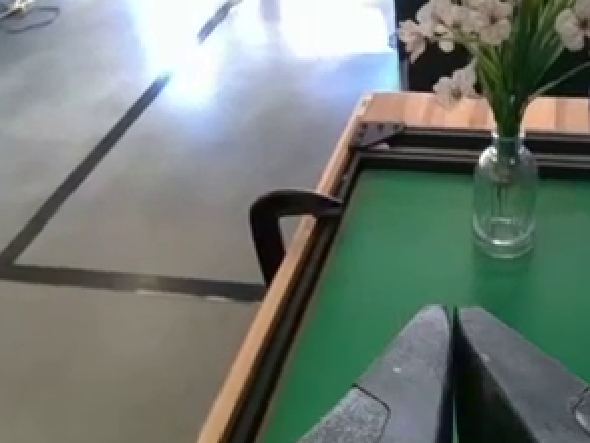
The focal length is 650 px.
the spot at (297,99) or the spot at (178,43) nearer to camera the spot at (297,99)
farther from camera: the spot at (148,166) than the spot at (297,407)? yes
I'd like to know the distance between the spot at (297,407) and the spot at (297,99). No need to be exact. around 2.3 meters
